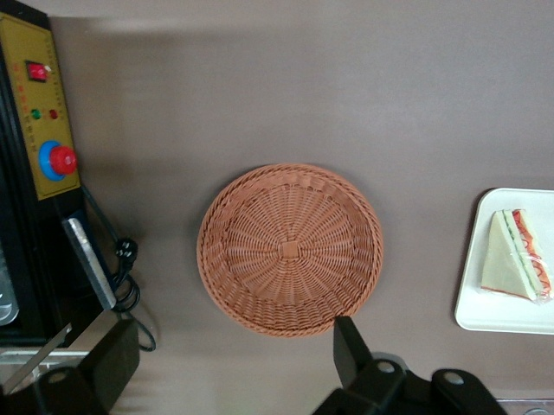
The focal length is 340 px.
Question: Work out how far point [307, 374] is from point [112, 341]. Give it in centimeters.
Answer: 60.7 cm

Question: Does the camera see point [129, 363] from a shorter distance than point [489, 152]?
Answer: Yes

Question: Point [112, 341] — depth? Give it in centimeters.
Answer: 12.3 cm

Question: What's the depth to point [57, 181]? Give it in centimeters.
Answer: 48.6 cm

